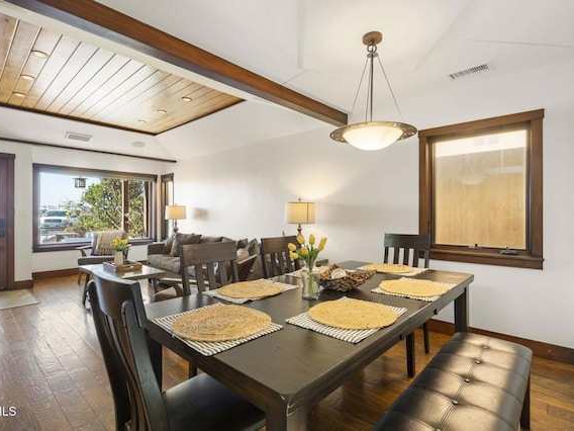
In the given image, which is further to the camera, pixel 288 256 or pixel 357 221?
pixel 357 221

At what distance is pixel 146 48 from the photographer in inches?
82.4

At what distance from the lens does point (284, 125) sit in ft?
14.6

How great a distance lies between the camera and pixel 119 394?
1.27 meters

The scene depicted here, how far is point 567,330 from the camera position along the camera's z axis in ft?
8.02

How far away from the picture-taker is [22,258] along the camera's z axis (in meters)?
5.19

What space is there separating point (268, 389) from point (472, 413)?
86cm

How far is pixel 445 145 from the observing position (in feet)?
10.5

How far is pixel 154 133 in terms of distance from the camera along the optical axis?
608cm

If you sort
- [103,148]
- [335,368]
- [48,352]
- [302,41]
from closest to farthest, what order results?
[335,368] < [302,41] < [48,352] < [103,148]

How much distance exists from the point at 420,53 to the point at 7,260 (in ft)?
21.2

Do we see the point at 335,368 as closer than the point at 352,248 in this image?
Yes

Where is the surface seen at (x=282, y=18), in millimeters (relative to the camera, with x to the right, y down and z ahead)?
(-27, -1303, 2014)

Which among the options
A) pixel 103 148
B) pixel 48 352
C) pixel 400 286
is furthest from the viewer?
pixel 103 148

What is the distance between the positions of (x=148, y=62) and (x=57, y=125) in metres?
3.66

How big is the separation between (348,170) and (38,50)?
11.1 ft

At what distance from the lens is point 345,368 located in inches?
39.2

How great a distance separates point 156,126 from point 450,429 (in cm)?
595

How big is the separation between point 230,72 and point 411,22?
142 cm

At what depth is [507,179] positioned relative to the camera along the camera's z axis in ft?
9.20

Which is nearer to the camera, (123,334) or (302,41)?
(123,334)

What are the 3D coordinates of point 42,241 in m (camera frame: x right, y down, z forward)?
(-4.66, 0.49, 5.96)

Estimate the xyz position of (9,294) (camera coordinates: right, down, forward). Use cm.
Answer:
(-420, 120, 474)
